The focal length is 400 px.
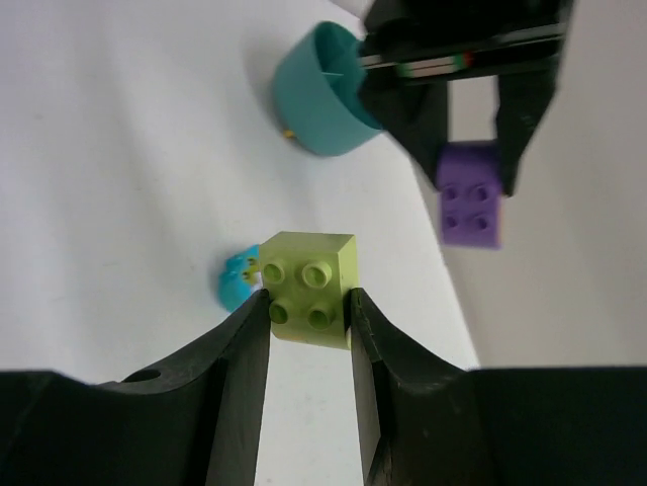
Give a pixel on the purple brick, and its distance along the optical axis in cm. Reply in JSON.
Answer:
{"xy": [470, 193], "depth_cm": 20.9}

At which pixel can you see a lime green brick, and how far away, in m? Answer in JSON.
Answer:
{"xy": [308, 287], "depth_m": 0.138}

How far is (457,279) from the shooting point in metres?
0.729

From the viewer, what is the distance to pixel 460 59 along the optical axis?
15.0cm

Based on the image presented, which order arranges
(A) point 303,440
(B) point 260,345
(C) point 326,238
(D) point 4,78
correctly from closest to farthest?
(B) point 260,345, (C) point 326,238, (D) point 4,78, (A) point 303,440

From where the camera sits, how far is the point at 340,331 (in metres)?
0.143

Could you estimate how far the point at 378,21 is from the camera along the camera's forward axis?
168 millimetres

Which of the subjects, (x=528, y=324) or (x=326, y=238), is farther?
(x=528, y=324)

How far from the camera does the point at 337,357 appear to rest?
1.462 feet

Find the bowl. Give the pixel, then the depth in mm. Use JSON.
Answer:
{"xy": [321, 93], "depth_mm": 441}

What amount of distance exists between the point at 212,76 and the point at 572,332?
62.6cm

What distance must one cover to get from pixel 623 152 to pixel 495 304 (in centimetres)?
29.5

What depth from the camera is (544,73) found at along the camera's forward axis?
0.141m

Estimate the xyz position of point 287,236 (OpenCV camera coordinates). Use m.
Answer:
(-0.015, -0.004, 0.153)

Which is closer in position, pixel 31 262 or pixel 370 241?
pixel 31 262

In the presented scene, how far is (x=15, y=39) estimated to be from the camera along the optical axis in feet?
1.000

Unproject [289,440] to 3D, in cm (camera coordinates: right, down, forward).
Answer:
(-3.3, 18.1, 36.9)

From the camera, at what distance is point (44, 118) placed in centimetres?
30.3

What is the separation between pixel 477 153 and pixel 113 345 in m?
0.275

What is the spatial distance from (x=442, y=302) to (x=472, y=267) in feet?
0.335
